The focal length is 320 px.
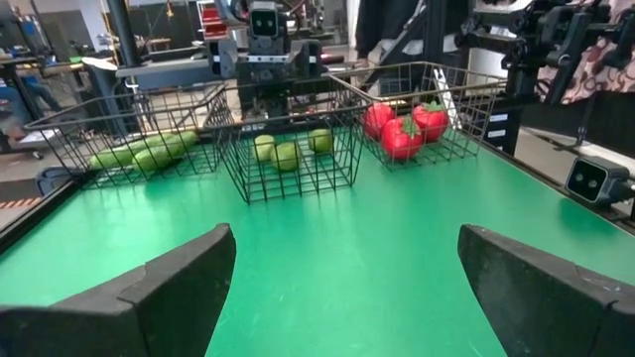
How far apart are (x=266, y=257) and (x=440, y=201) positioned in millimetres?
232

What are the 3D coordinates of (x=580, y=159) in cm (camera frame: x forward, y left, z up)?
(38.9, -31.9, 2.8)

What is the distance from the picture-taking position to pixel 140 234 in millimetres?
413

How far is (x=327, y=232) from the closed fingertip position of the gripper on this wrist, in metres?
0.272

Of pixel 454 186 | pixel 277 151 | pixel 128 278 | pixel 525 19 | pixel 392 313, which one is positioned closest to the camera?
pixel 128 278

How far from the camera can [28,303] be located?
1.053 feet

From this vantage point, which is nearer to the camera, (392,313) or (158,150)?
(392,313)

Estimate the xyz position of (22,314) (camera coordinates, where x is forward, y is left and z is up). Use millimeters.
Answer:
(38, 36, -16)

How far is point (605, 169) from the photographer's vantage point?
363 millimetres

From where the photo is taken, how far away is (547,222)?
36.1 cm

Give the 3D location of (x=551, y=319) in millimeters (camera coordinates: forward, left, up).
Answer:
(69, -50, -30)

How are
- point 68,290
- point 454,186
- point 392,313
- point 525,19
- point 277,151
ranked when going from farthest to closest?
point 525,19, point 277,151, point 454,186, point 68,290, point 392,313

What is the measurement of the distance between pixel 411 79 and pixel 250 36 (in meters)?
0.419

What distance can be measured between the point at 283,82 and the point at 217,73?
189 mm

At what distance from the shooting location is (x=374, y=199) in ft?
1.432

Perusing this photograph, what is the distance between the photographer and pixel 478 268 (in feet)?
0.310

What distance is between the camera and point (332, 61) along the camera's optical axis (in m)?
1.339

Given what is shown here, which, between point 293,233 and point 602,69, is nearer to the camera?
point 293,233

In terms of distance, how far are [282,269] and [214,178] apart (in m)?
0.278

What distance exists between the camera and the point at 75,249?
39.8 centimetres

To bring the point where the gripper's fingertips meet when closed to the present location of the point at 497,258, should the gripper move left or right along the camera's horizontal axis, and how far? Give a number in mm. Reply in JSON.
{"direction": "right", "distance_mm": 38}

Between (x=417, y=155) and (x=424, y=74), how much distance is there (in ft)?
0.898

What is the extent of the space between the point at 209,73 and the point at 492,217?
3.160 ft

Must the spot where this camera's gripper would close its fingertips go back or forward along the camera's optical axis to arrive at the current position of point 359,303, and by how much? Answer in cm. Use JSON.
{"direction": "forward", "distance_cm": 17.2}

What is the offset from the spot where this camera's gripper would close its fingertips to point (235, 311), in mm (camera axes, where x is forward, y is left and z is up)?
(178, 86, -98)

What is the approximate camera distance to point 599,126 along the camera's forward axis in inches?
108.75

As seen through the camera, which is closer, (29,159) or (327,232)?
(327,232)
